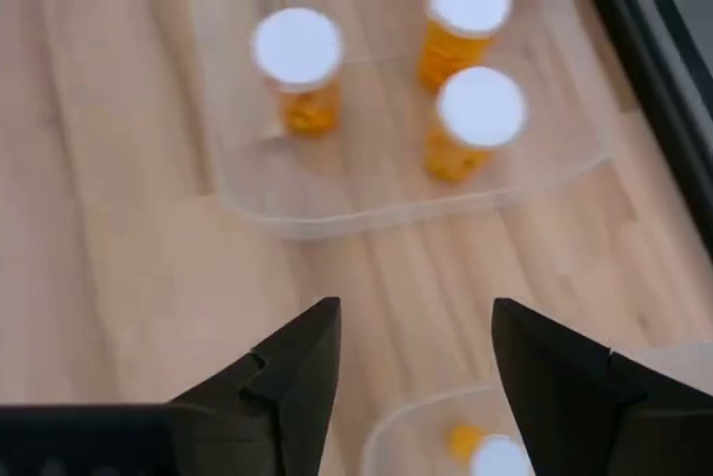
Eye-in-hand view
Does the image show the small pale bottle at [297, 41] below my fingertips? no
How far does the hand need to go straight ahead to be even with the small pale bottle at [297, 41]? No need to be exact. 15 cm
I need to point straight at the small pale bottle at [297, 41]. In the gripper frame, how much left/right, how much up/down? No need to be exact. left 6 cm, up 7 cm
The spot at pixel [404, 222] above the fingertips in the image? yes
